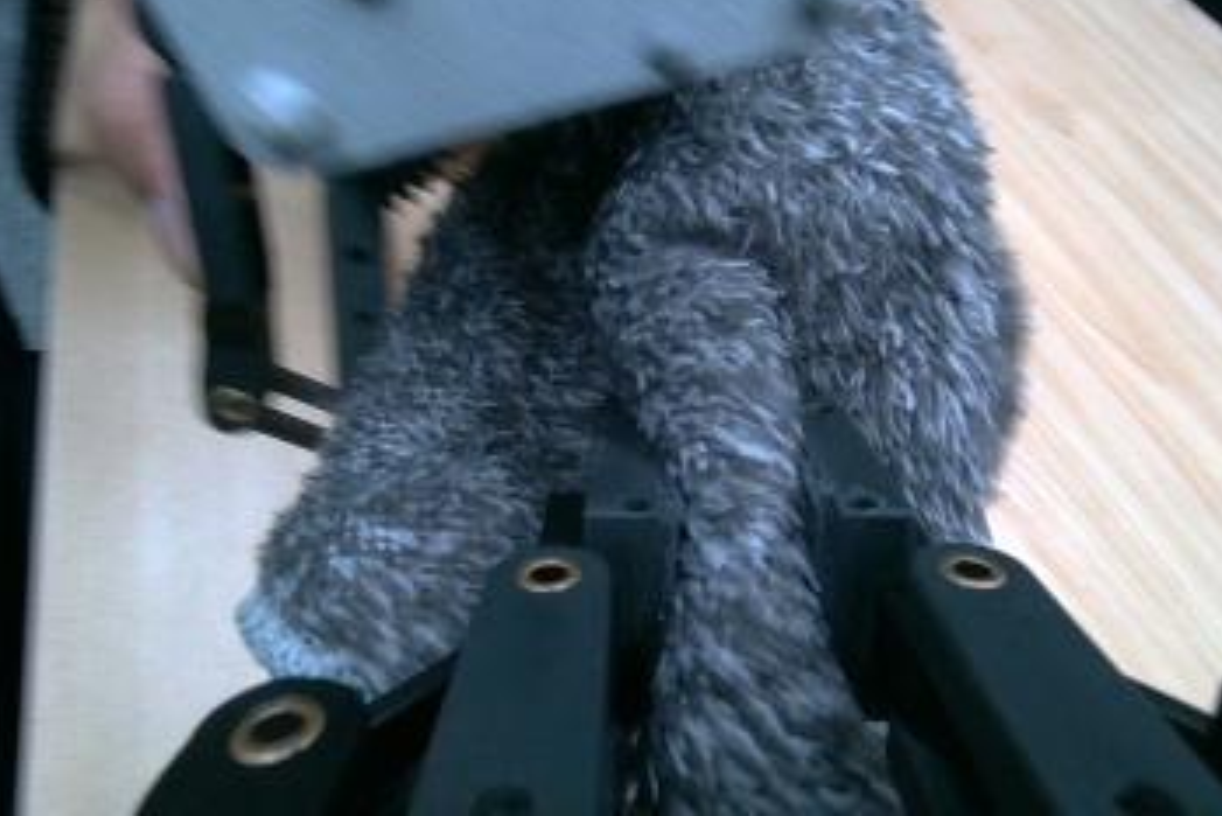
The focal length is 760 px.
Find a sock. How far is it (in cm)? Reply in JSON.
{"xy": [786, 239], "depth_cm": 9.3}
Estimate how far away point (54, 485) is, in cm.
19.2
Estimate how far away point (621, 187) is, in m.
0.098
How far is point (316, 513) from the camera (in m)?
0.101
